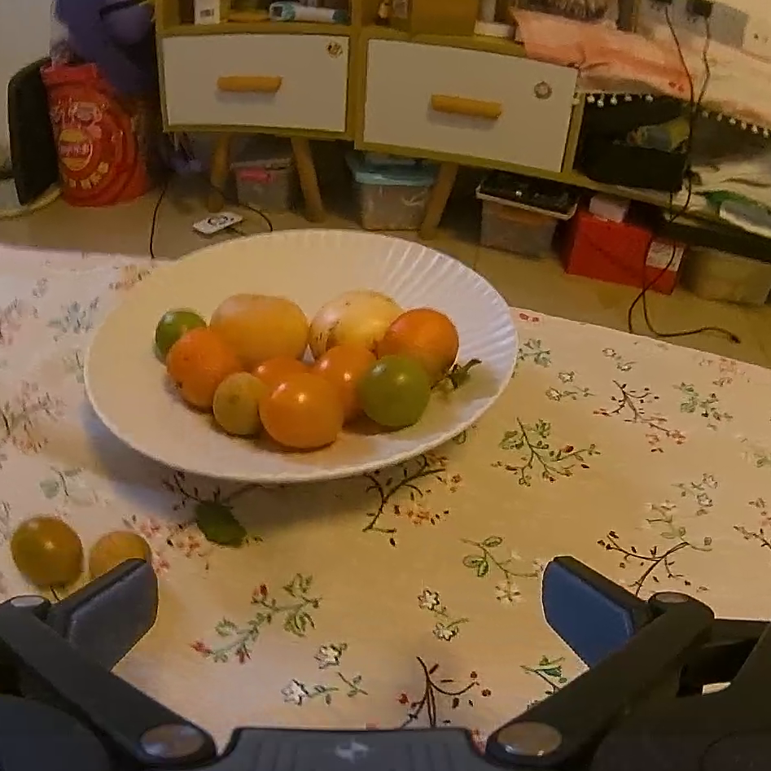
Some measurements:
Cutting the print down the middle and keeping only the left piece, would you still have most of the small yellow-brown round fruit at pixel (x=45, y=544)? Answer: yes
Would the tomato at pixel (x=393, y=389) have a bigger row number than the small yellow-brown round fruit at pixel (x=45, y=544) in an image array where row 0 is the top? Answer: no
